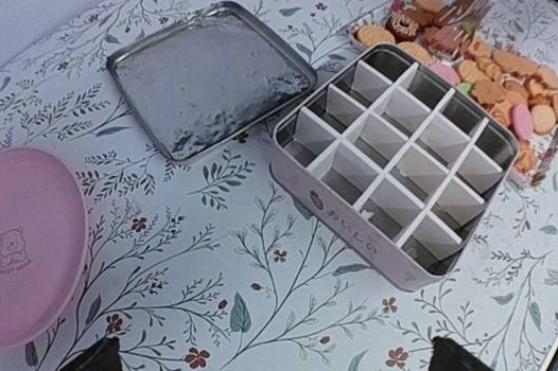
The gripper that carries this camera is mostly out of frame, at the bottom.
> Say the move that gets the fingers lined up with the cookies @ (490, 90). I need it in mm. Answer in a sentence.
For the TCP to aim directly at the cookies @ (490, 90), the required in-plane correction is 246 mm right and 27 mm up.
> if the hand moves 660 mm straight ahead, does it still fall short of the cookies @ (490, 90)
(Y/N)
N.
